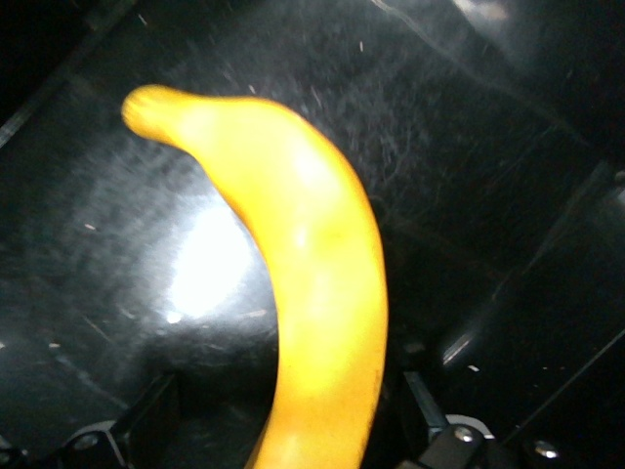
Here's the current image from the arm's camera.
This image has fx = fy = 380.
What is the depth value of point column 283, row 95 in millimetres?
140 mm
Camera distance of point column 583, row 443 in millimetres?
142 mm
How far from the camera would you say point column 444, row 384 is in millimetres?
146 mm
Which lies at a shorter distance from the camera: point column 608, row 176 or point column 327, row 446?
Point column 327, row 446
I need to know if point column 456, row 181 is closer than 300 mm to the camera.
Yes
I'd like the distance from the camera to point column 62, row 160. [millimetres]
142 mm
